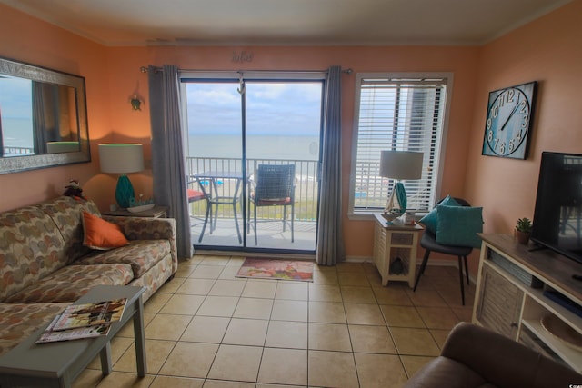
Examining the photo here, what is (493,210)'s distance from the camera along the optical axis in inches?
112

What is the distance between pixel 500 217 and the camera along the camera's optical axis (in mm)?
2738

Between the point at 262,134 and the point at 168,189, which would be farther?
the point at 262,134

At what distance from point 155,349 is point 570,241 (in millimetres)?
2728

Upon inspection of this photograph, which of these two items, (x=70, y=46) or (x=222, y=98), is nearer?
(x=70, y=46)

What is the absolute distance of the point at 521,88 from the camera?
2.45 m

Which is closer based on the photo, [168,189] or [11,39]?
[11,39]

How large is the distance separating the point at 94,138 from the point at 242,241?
7.02ft

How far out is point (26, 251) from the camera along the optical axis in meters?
2.12

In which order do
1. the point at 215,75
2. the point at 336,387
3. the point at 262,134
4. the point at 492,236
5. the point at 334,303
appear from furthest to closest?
the point at 262,134 → the point at 215,75 → the point at 334,303 → the point at 492,236 → the point at 336,387

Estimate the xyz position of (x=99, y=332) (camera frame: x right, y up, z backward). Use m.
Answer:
(-0.89, -0.64, -1.38)

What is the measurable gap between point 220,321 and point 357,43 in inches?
120

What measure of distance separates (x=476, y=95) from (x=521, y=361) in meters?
2.77

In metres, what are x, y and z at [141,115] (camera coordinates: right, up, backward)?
(-1.75, 0.91, -3.46)

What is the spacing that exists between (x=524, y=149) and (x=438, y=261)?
1.65 meters

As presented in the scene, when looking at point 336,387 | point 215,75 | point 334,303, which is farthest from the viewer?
point 215,75

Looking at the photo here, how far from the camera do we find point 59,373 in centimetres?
116

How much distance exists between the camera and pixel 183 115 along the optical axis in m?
3.46

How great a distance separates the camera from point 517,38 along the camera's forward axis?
2.58 meters

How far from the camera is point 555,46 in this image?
7.16 feet

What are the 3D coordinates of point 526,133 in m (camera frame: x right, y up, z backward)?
(1.90, 0.49, -2.39)

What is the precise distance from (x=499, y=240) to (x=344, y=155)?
1725 millimetres

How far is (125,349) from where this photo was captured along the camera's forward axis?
6.77 ft
